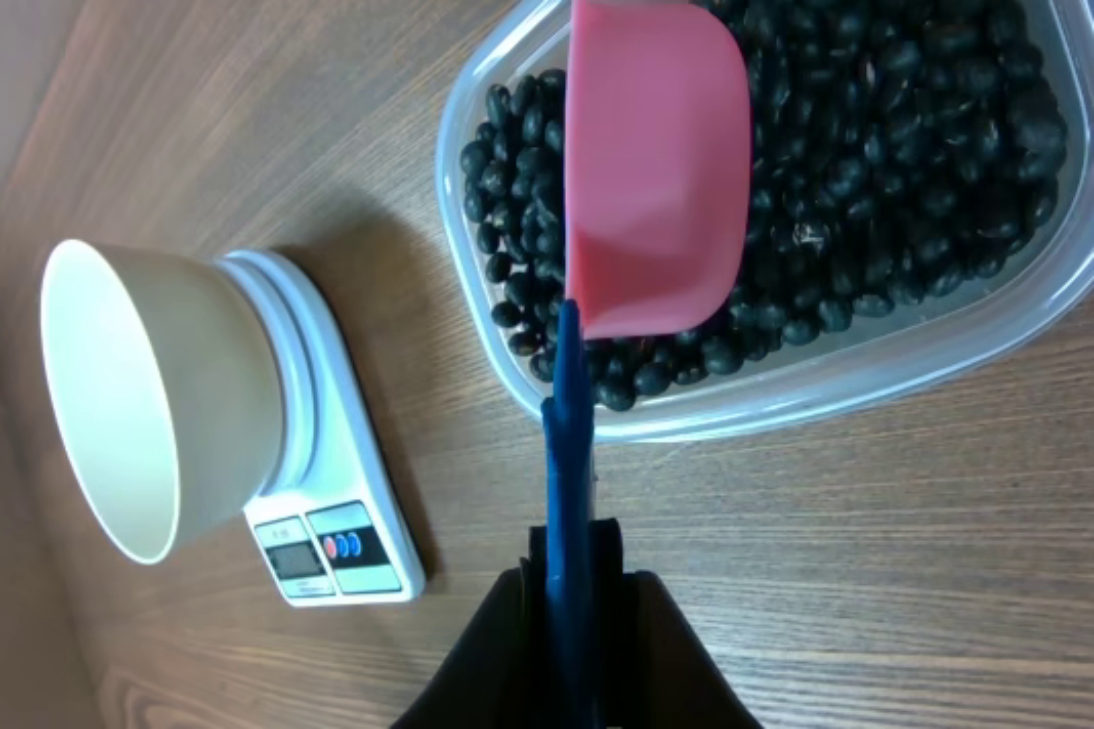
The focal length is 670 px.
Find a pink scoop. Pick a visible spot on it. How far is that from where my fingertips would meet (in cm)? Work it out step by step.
Where the fingertips would meet: at (581, 603), depth ≈ 9.5 cm
Pink scoop: at (656, 168), depth ≈ 12.8 cm
Ahead = object depth − fingertip depth = 12.8 − 9.5 = 3.3 cm
Right of the fingertips ≈ 1.4 cm
Down from the fingertips ≈ -7.2 cm
Straight-line distance = √(ahead² + right² + down²) = √(3.3² + 1.4² + (-7.2)²) = 8.0 cm
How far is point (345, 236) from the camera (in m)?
0.355
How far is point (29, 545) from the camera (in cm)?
88.3
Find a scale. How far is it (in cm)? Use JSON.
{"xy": [328, 527], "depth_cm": 38.0}
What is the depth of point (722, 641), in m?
0.258
